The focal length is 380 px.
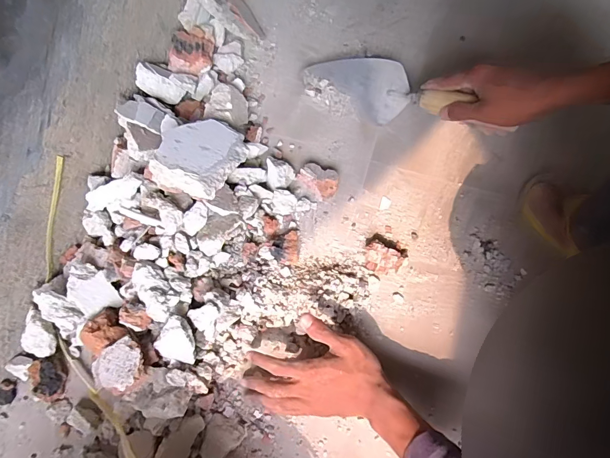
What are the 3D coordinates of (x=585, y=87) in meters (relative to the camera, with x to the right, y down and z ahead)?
(0.274, -0.138, 0.374)

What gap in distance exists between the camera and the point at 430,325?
0.473 m

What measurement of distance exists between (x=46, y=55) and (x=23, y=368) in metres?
0.358

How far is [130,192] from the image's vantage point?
0.482m

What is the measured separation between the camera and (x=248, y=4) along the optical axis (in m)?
0.621

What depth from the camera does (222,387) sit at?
0.455 meters

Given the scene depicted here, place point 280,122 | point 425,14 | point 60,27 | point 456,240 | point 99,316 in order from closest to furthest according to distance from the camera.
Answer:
point 60,27
point 99,316
point 456,240
point 280,122
point 425,14

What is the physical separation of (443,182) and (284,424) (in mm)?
373

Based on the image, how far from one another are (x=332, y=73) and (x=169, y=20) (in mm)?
253

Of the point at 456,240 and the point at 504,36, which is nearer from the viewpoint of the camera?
the point at 456,240

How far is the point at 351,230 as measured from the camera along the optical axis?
0.513 meters

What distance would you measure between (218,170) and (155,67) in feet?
0.712

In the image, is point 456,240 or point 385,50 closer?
point 456,240

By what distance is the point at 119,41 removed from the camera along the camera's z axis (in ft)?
1.595

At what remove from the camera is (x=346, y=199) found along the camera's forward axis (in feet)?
1.724

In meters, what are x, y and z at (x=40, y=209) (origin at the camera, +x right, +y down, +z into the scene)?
(-0.306, -0.022, 0.445)

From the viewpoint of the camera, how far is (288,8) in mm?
630

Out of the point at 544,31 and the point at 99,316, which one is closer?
the point at 99,316

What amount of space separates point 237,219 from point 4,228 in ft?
0.799

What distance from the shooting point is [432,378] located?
0.452 m

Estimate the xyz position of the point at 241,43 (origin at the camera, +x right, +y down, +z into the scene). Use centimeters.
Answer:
(-9.9, -28.9, 59.8)

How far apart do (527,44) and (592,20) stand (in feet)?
0.435

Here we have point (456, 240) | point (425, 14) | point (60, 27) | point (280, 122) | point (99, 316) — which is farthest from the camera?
point (425, 14)
